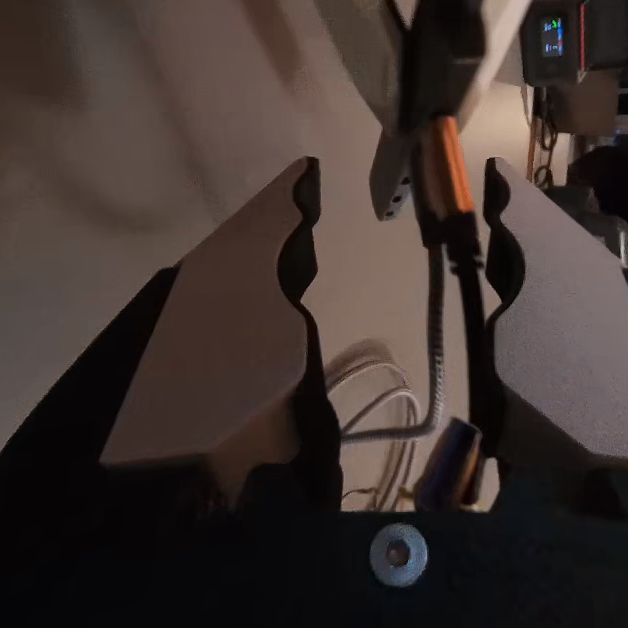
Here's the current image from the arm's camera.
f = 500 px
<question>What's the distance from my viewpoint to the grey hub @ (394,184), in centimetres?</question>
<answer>Estimated at 13.1 centimetres.</answer>
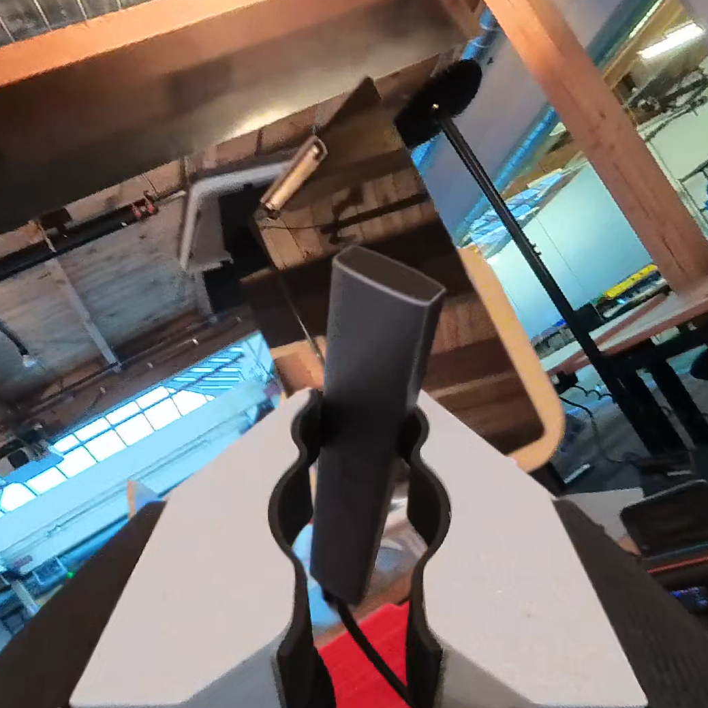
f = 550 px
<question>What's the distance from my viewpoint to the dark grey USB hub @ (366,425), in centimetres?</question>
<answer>Estimated at 12.5 centimetres.</answer>
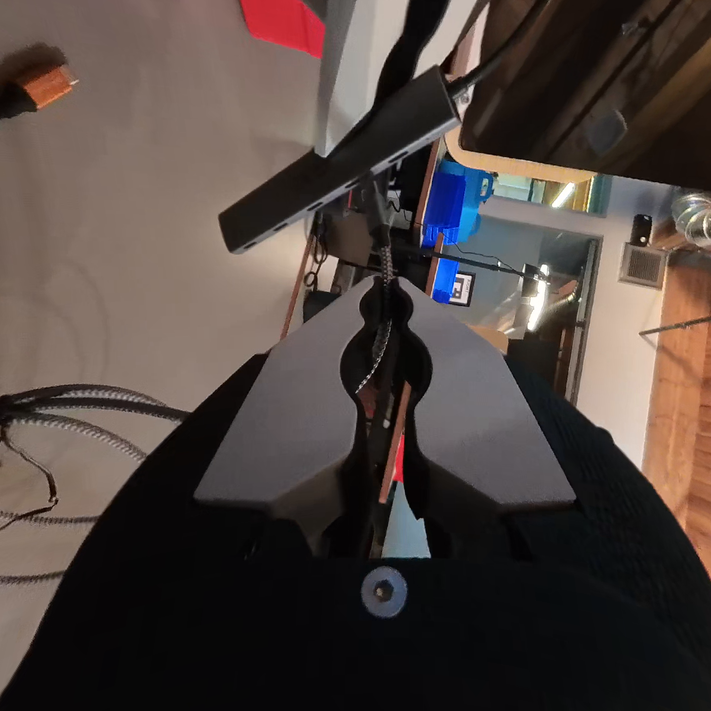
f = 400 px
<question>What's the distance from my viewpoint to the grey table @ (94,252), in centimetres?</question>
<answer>Estimated at 22.2 centimetres.</answer>
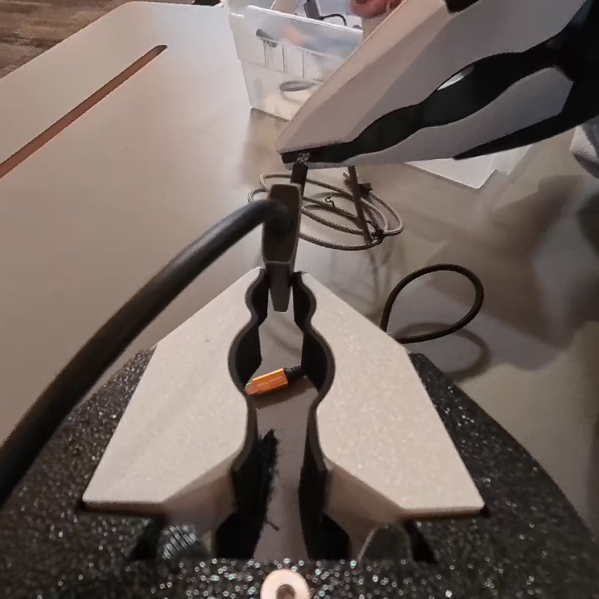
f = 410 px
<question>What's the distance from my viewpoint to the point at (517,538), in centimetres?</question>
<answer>Estimated at 6.0 centimetres.</answer>
